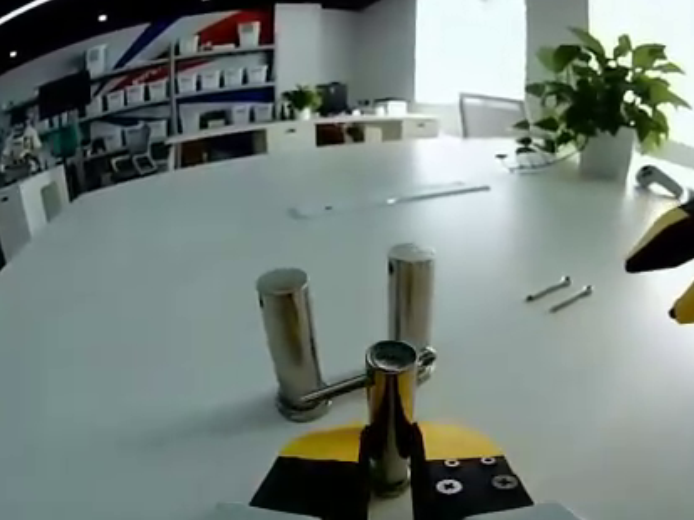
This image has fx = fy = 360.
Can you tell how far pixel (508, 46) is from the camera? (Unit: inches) The depth is 105.7 inches.
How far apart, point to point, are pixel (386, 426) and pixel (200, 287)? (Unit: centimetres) Just about 21.0 centimetres.
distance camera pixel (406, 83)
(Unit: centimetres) Roughly 431.2 centimetres from the viewpoint.
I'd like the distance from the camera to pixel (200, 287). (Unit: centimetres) Around 26.1 centimetres.
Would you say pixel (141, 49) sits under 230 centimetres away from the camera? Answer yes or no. no
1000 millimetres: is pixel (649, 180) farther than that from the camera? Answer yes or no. no
